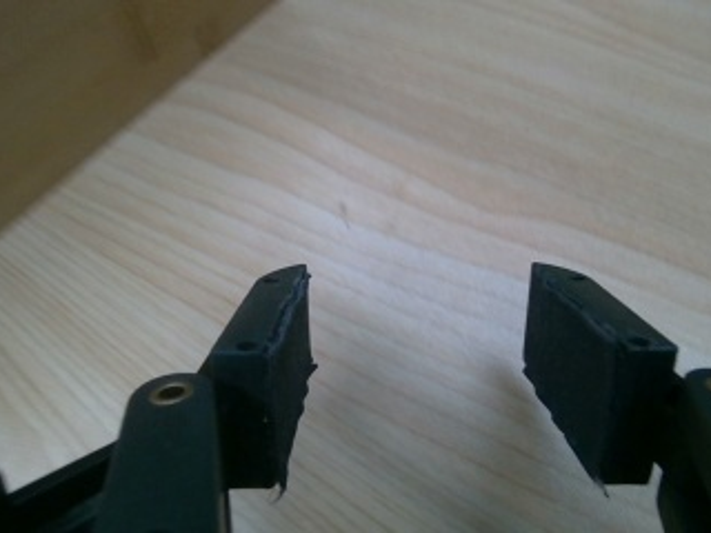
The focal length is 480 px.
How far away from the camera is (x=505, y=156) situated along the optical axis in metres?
0.149

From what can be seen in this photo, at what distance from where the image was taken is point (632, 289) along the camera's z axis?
0.122 meters

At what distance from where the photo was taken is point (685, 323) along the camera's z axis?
116mm

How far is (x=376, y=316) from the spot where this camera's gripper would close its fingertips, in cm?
1.7

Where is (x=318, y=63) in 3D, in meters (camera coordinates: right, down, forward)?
(-0.013, -0.076, 0.181)

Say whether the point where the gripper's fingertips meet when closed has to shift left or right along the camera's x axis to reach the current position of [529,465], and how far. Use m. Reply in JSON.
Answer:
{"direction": "right", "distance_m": 0.024}

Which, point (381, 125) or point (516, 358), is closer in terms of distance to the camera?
point (516, 358)

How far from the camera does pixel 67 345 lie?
5.11 inches

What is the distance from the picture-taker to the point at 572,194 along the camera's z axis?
139 millimetres

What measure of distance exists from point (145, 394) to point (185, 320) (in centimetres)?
6.9

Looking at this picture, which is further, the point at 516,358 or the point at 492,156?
the point at 492,156

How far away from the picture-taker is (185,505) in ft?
0.153

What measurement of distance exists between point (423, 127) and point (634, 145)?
6.6 centimetres

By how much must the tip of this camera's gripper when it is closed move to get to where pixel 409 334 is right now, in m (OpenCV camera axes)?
(0.000, 0.011, 0.010)

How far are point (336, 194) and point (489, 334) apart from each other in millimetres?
62

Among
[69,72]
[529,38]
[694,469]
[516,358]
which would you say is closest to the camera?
[694,469]

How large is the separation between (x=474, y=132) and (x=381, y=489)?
111mm

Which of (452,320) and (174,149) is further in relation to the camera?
(174,149)

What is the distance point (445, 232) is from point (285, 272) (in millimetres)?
60

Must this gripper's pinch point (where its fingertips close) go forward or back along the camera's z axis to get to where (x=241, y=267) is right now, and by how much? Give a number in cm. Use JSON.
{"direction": "forward", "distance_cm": 2.6}

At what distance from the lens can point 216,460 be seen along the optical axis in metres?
0.052

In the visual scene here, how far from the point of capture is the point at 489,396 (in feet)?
0.367

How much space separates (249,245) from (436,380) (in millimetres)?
65

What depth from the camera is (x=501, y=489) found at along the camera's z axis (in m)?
0.102

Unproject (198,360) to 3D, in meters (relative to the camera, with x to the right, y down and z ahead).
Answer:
(-0.039, 0.024, 0.124)

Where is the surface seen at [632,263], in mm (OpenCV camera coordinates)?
(74, -1, 126)

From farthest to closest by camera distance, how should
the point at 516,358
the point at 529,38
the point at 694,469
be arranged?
the point at 529,38 → the point at 516,358 → the point at 694,469
